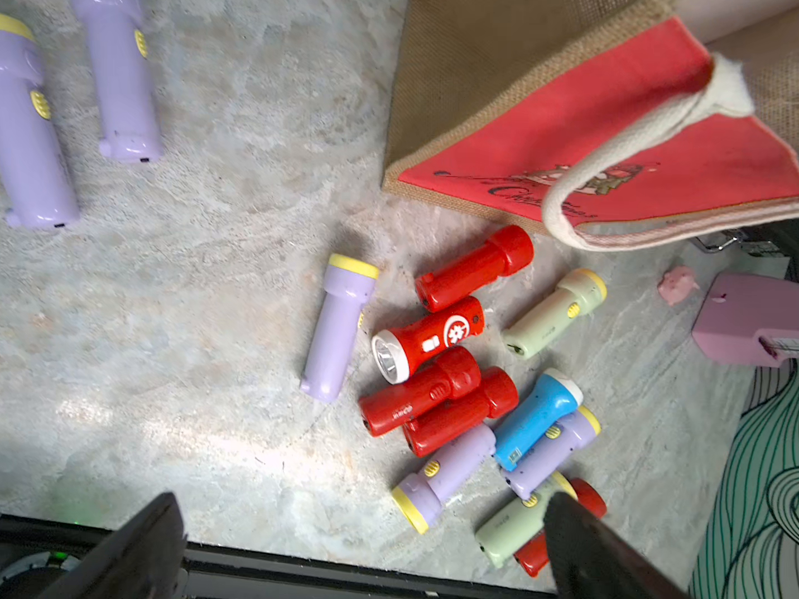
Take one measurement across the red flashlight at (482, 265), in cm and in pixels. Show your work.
Real size: about 13.2 cm
Edge pixels: (421, 301), (529, 238)
Apparent size = sqrt((529 - 421)^2 + (301 - 238)^2) = 125 px
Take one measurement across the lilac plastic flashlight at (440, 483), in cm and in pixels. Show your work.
Real size: about 11.8 cm
Edge pixels: (404, 515), (494, 437)
Apparent size = sqrt((494 - 404)^2 + (515 - 437)^2) = 119 px
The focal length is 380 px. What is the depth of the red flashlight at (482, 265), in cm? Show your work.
Distance = focal length * real size / apparent size = 380 * 13.2 / 125 = 40.1 cm
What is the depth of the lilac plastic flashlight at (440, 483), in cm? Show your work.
Distance = focal length * real size / apparent size = 380 * 11.8 / 119 = 37.7 cm
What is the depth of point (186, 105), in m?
0.304
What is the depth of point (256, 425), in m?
0.343
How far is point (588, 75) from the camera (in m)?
0.182
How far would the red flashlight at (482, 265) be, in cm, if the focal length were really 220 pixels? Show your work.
Distance = focal length * real size / apparent size = 220 * 13.2 / 125 = 23.2 cm
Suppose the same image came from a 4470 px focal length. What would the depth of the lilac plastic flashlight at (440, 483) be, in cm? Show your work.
Distance = focal length * real size / apparent size = 4470 * 11.8 / 119 = 443.2 cm
